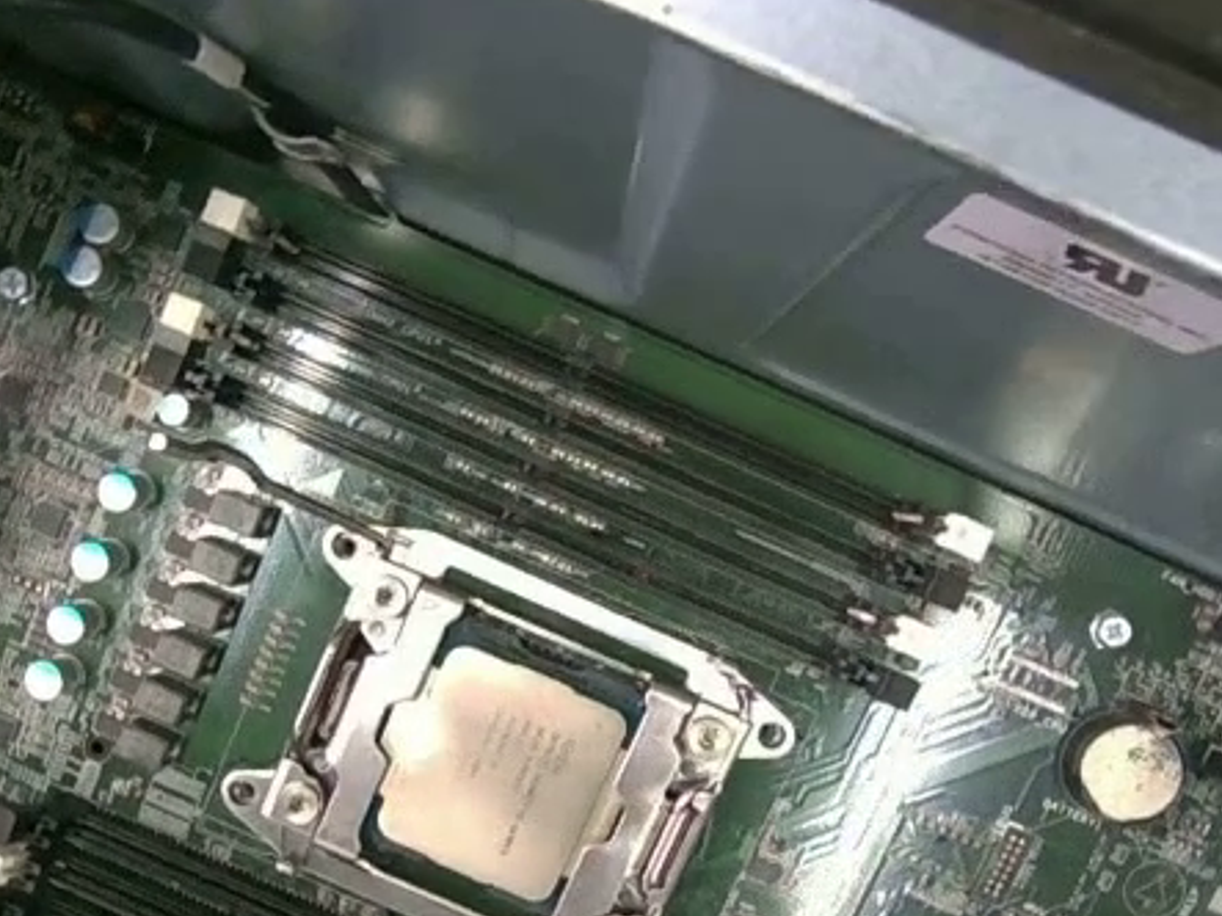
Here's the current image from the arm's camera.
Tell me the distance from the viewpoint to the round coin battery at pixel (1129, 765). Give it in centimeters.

21.4 cm

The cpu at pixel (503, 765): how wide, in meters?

0.046 m

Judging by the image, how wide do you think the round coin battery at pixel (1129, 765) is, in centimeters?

2.2 cm

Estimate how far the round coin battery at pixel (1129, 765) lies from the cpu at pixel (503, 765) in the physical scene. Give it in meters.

0.124 m

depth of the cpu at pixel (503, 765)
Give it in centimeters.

21.8 cm

